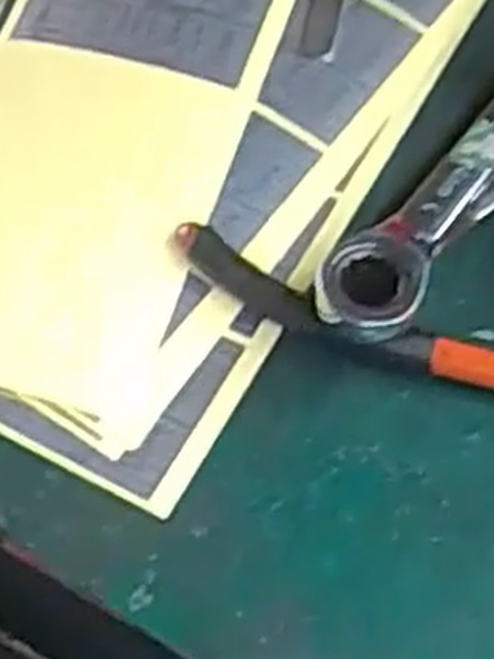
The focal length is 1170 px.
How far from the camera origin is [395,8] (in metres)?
0.373

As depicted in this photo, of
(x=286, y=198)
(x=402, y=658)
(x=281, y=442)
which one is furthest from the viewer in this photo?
(x=286, y=198)

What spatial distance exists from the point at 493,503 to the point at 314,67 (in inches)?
5.88

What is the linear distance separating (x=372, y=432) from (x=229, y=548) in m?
0.050

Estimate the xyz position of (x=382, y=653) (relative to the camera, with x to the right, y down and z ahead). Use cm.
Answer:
(3.3, 8.0, 28.3)

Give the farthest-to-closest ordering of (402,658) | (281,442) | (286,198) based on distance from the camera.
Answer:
(286,198), (281,442), (402,658)

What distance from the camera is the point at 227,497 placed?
30.6cm

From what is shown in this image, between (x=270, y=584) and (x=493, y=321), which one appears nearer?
(x=270, y=584)

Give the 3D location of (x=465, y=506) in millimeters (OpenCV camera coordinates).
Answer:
(57, 47, 301)

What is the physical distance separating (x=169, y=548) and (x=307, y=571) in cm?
3.6

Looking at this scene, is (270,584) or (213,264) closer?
(270,584)

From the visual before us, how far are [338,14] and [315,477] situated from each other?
15.3 centimetres

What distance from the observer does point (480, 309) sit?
1.072 feet

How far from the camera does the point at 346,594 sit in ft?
0.954

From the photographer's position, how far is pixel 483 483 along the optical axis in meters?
0.302

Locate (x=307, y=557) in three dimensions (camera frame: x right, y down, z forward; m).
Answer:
(0.016, 0.059, 0.296)

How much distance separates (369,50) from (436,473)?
139 mm

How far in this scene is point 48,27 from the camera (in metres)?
0.377

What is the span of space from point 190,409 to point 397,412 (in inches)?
2.22

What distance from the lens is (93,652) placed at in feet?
2.710

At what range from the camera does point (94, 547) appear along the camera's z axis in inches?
11.83

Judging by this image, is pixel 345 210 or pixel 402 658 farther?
pixel 345 210

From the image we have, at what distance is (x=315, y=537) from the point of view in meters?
0.299
